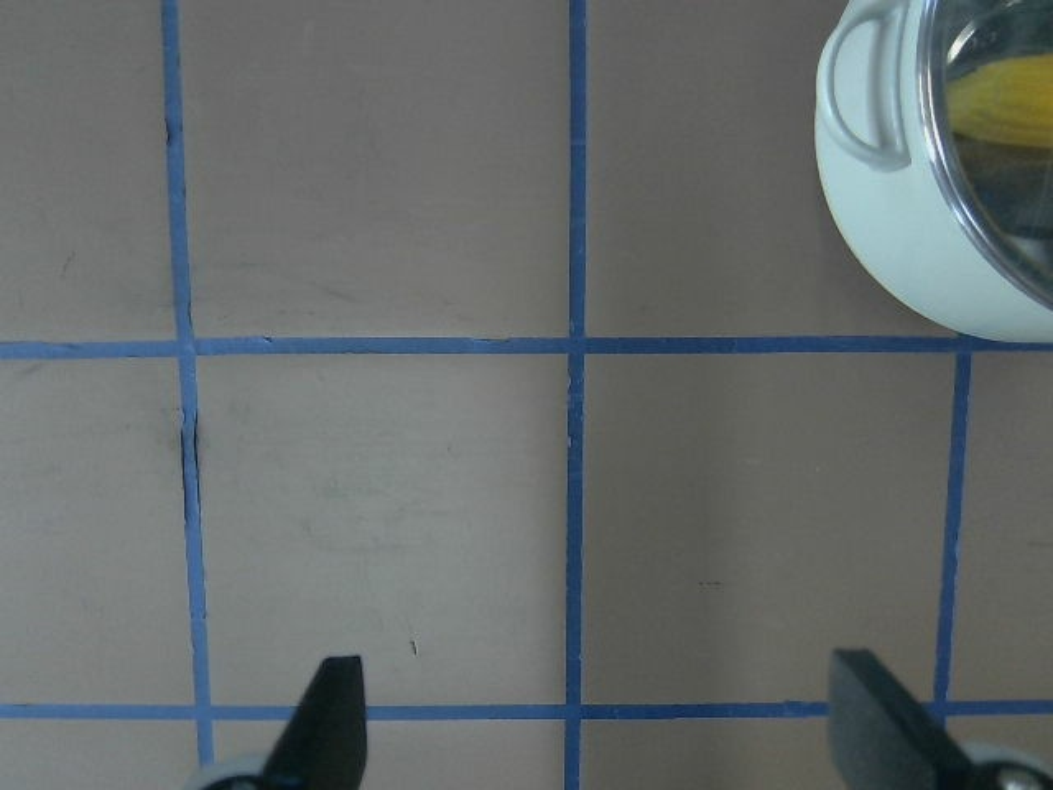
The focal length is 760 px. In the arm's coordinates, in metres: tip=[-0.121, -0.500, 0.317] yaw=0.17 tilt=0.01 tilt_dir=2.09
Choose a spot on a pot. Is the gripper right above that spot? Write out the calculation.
Pot: at (933, 89)
Spot straight below the gripper: (552, 440)
Offset right in the image ≈ 0.158 m
Offset up in the image ≈ 0.171 m
Image right, in the arm's axes = (cos(yaw), sin(yaw)) = (cos(0.17), sin(0.17)) = (0.986, 0.169)
Image up, in the arm's axes = (-sin(yaw), cos(yaw)) = (-0.169, 0.986)
Move = offset right · image right + offset up · image up = 0.158 · (0.986, 0.169) + 0.171 · (-0.169, 0.986) = (0.127, 0.195) m
New position = tip + move = (-0.121, -0.500) + (0.127, 0.195) = (0.006, -0.305) m
Distance to move = √(0.127² + 0.195²) = 0.233 m
Lined up (within 0.02 m)? 0.233 ≥ 0.02, so no
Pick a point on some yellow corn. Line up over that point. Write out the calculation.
Yellow corn: at (999, 102)
Spot straight below the gripper: (552, 440)
Offset right in the image ≈ 0.216 m
Offset up in the image ≈ 0.179 m
Image right, in the arm's axes = (cos(yaw), sin(yaw)) = (cos(0.17), sin(0.17)) = (0.986, 0.169)
Image up, in the arm's axes = (-sin(yaw), cos(yaw)) = (-0.169, 0.986)
Move = offset right · image right + offset up · image up = 0.216 · (0.986, 0.169) + 0.179 · (-0.169, 0.986) = (0.183, 0.213) m
New position = tip + move = (-0.121, -0.500) + (0.183, 0.213) = (0.062, -0.287) m
Distance to move = √(0.183² + 0.213²) = 0.281 m
Lined up before moving (within 0.02 m)? 0.281 ≥ 0.02, so no
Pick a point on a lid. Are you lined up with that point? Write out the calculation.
Lid: at (984, 58)
Spot straight below the gripper: (552, 440)
Offset right in the image ≈ 0.225 m
Offset up in the image ≈ 0.209 m
Image right, in the arm's axes = (cos(yaw), sin(yaw)) = (cos(0.17), sin(0.17)) = (0.986, 0.169)
Image up, in the arm's axes = (-sin(yaw), cos(yaw)) = (-0.169, 0.986)
Move = offset right · image right + offset up · image up = 0.225 · (0.986, 0.169) + 0.209 · (-0.169, 0.986) = (0.187, 0.244) m
New position = tip + move = (-0.121, -0.500) + (0.187, 0.244) = (0.066, -0.256) m
Distance to move = √(0.187² + 0.244²) = 0.307 m
Lined up (within 0.02 m)? 0.307 ≥ 0.02, so no
